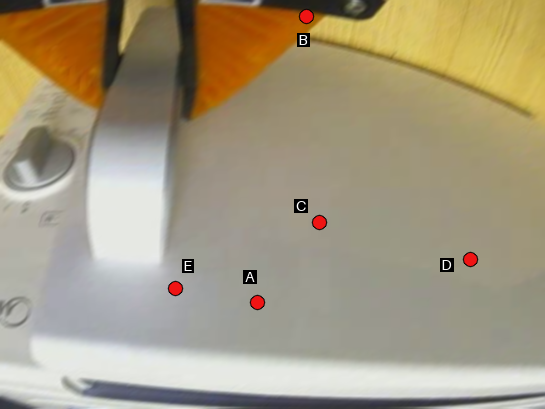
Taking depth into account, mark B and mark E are 92 millimeters apart.
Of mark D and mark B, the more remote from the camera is mark D.
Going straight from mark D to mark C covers 66 millimeters.
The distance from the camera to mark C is 140 millimeters.
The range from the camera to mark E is 111 millimeters.
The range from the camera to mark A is 114 millimeters.
